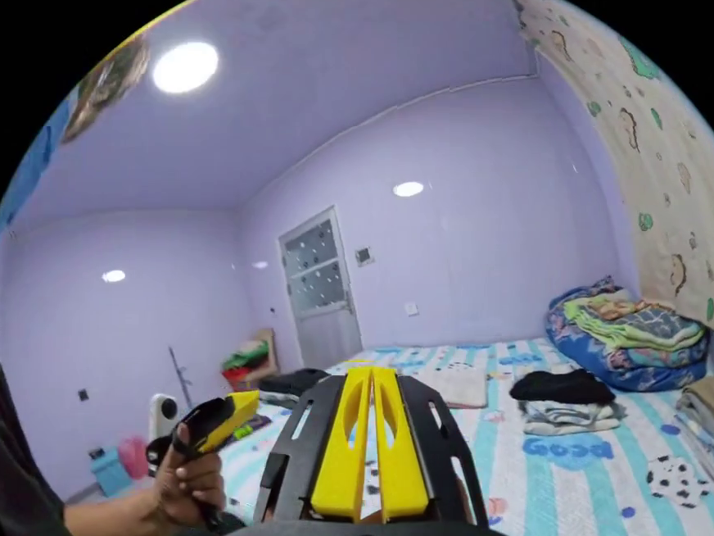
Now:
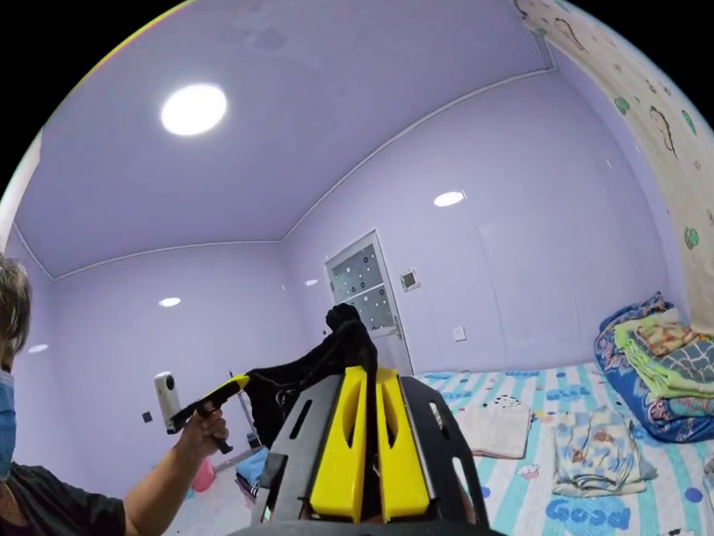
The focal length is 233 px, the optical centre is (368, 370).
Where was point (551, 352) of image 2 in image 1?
[501, 327]
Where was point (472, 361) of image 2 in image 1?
[423, 336]
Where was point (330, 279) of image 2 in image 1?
[282, 253]
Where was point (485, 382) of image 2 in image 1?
[437, 353]
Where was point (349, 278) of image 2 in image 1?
[302, 253]
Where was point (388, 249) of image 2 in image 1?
[345, 225]
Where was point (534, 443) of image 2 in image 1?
[494, 395]
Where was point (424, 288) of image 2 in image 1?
[379, 263]
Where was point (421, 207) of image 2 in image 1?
[382, 192]
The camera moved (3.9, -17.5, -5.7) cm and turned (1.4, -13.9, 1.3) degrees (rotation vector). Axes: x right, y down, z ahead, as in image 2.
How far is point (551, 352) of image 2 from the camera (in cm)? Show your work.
Match in image 1: (501, 327)
Lens distortion: too large to triangulate
Estimated depth ≈ 132.9 cm
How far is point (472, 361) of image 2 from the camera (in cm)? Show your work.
Match in image 1: (423, 336)
Lens distortion: small
Corrected for the turn = (423, 336) rotated by (-1.4, 13.9, -1.3) degrees = (486, 337)
Parallax in y = 337 - 361 = -24 px
Pixels from centre = 337 - 370 = -33 px
Depth = (focal length · move down - pixels from centre · move ahead) / parallax = (233 · (-17.5) - (-33) · (-5.7)) / (-24) = (-4077.5 - 188.1) / (-24) = -4265.6 / (-24) = 177.7 cm
